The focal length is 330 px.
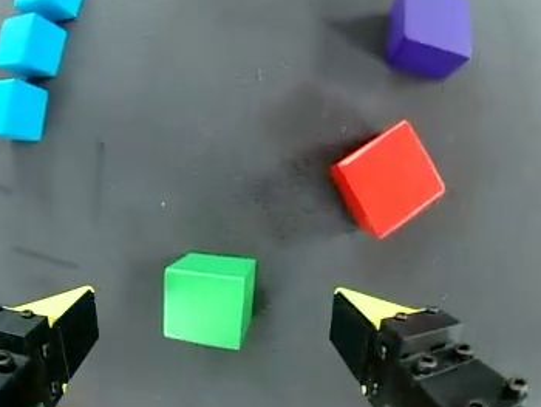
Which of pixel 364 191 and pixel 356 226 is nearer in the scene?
pixel 364 191

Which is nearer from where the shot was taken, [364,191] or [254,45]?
[364,191]

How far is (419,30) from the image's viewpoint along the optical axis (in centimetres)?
9.9

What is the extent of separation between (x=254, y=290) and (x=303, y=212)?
0.04 m

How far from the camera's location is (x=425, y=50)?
0.346 ft

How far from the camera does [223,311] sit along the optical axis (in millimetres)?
111

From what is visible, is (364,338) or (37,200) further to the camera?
(37,200)

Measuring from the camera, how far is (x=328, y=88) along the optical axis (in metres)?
0.13

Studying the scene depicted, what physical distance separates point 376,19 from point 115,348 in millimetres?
211

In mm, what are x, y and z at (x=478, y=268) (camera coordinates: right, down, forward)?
(100, 32, 130)

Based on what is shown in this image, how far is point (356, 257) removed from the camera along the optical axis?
13.5cm

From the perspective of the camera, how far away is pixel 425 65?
119mm

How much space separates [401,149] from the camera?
10.3 cm

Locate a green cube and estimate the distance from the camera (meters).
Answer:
[209,300], 0.112 meters

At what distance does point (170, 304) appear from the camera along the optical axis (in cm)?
11.3

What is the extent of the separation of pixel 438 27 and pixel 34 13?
20.3 centimetres

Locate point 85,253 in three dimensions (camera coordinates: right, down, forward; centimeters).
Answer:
(-9.3, 2.7, 14.7)

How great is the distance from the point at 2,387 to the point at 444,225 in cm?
16.0
